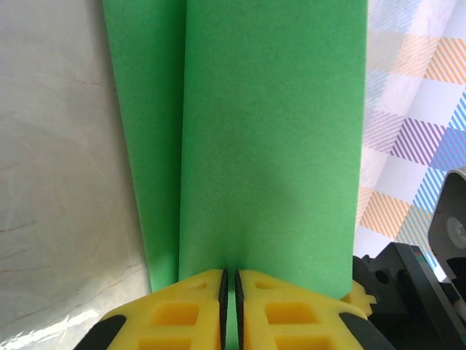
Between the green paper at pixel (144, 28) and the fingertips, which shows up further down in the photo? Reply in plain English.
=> In the photo, the fingertips appear further down.
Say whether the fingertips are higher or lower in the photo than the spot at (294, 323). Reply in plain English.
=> In the photo, the fingertips appear higher than the spot at (294, 323).
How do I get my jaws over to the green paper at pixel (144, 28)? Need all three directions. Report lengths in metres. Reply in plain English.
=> Approximately 0.020 metres to the left, 0.074 metres up and 0.005 metres forward.
